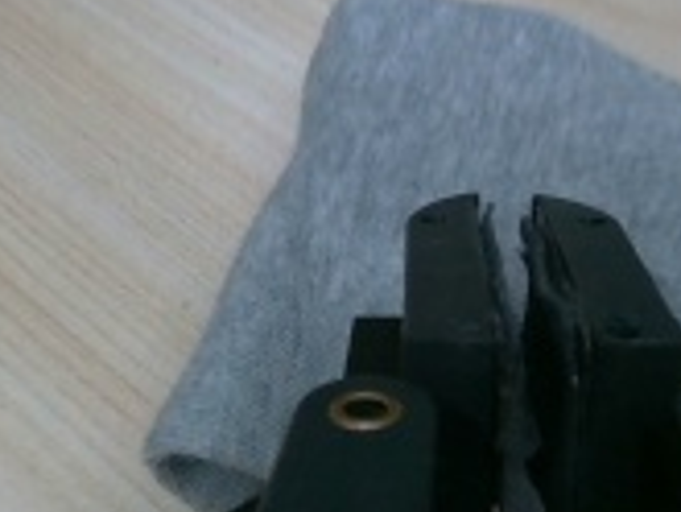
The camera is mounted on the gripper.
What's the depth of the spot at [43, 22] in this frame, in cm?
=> 17.2 cm.
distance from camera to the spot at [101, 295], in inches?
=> 5.7 in.
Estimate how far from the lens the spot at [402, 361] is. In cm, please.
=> 7.3 cm.
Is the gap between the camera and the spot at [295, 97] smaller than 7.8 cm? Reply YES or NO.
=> NO.
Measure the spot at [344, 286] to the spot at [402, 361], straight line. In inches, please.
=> 1.0 in.
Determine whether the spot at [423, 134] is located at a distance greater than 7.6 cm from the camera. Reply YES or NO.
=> YES.
